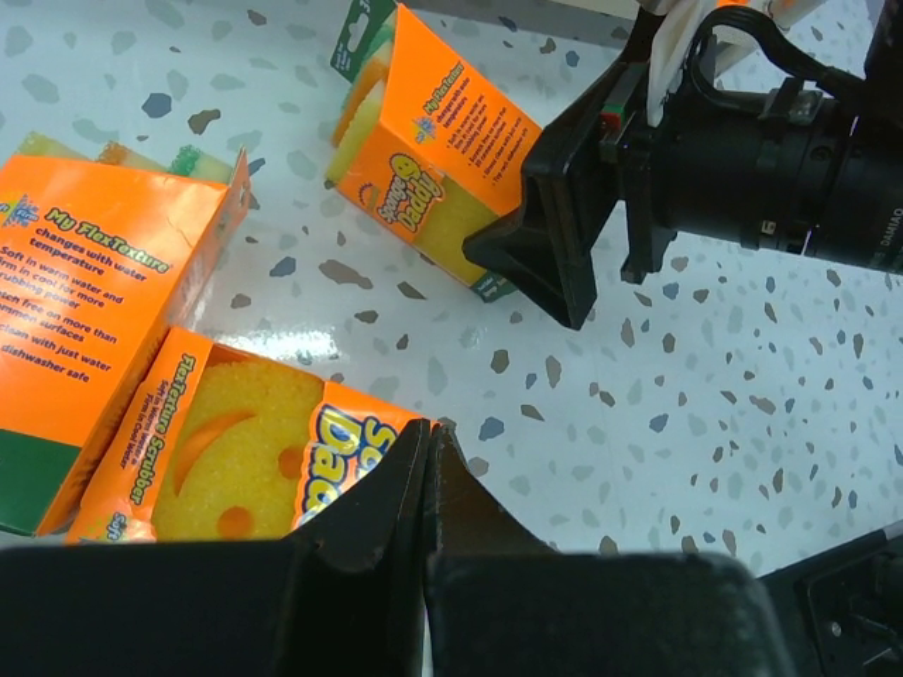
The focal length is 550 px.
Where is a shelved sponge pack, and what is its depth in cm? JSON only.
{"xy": [433, 144], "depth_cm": 26.0}
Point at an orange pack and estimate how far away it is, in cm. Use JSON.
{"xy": [236, 444], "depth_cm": 22.9}
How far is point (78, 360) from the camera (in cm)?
18.3
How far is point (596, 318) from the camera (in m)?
0.379
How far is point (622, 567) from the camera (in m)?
0.033
